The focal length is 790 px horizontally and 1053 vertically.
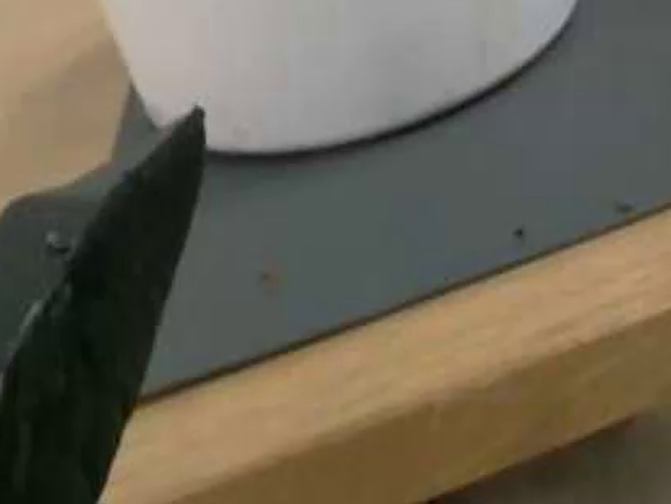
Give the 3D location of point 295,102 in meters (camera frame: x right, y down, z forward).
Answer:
(-0.012, -0.036, 0.252)

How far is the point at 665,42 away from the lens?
266 millimetres

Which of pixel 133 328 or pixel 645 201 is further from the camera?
pixel 645 201

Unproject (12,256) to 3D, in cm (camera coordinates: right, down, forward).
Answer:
(-3.6, 0.0, 9.3)

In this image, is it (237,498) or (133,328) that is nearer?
(133,328)

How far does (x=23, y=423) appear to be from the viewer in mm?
84

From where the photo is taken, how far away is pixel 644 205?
202 millimetres

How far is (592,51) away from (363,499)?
0.157m

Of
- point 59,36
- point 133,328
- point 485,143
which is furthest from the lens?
point 59,36

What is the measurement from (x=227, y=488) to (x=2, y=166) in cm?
20.1

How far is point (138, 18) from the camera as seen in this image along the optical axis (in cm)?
26.2

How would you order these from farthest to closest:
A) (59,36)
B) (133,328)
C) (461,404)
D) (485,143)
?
(59,36) > (485,143) > (461,404) > (133,328)

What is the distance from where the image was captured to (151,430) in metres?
0.198

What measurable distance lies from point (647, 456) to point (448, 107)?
3.560 feet

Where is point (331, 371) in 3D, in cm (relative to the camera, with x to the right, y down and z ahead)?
(0.0, 2.1, 19.5)

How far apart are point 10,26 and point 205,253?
32.3 centimetres

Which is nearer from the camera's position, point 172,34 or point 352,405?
point 352,405

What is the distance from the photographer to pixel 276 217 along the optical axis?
0.813 feet

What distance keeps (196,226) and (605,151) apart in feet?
0.421

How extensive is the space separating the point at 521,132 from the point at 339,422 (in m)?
0.103

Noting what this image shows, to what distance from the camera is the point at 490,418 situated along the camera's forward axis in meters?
0.184

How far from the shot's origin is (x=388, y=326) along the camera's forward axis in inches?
7.85

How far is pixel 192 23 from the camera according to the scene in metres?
0.247
